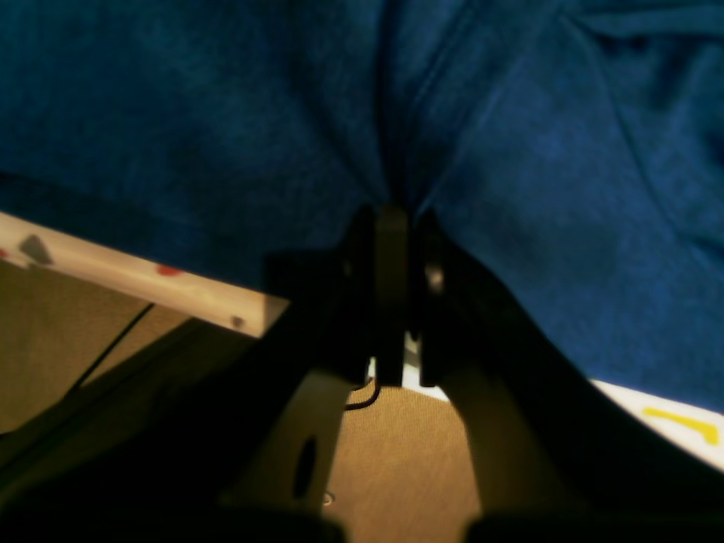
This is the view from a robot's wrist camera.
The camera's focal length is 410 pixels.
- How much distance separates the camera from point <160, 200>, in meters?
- roughly 0.132 m
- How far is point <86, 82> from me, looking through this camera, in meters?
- roughly 0.125 m
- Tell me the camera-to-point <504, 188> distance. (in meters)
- roughly 0.115 m
